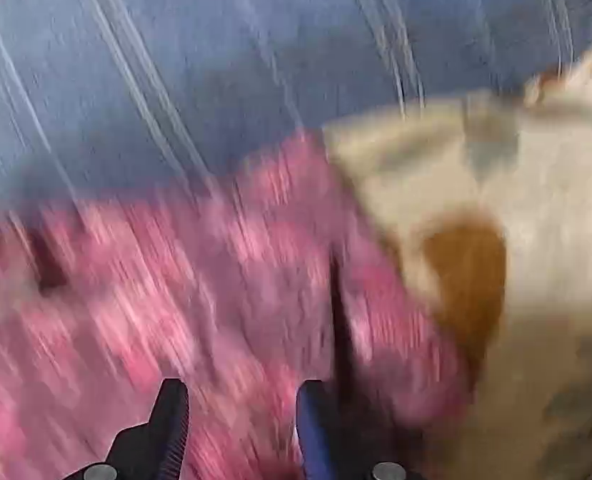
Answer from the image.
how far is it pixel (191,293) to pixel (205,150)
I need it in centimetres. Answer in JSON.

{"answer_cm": 9.8}

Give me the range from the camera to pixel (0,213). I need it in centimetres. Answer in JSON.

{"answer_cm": 27.4}

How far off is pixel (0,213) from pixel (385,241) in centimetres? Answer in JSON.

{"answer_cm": 26.9}

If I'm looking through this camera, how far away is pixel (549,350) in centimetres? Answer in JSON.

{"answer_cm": 14.2}

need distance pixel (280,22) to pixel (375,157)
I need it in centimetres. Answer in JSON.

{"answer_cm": 10.4}

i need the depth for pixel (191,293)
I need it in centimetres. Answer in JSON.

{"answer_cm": 23.8}

